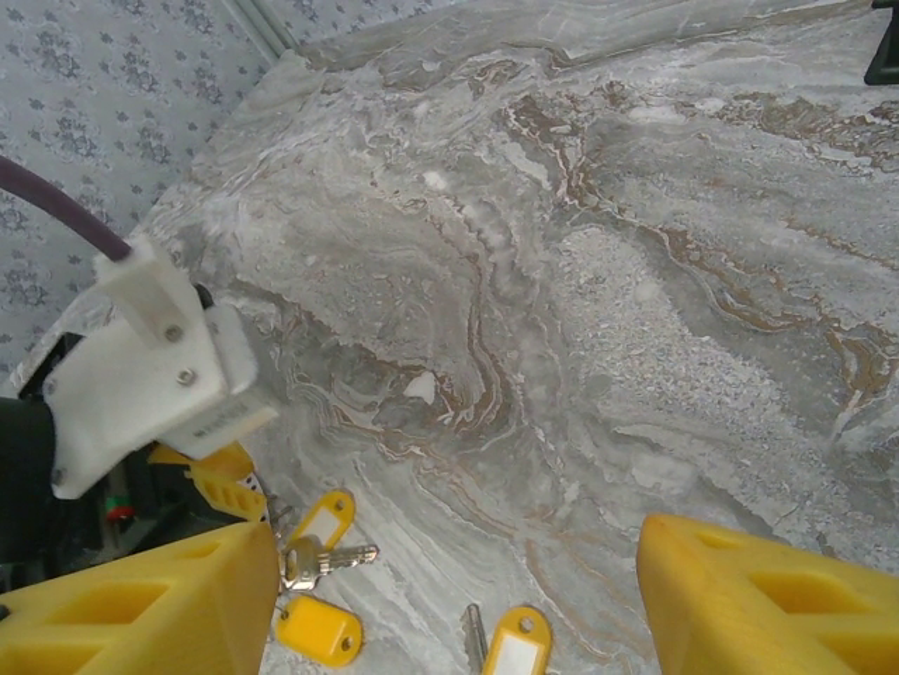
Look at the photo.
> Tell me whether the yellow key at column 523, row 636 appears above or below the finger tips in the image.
below
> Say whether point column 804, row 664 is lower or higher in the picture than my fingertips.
lower
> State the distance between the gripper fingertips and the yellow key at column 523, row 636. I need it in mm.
140 millimeters
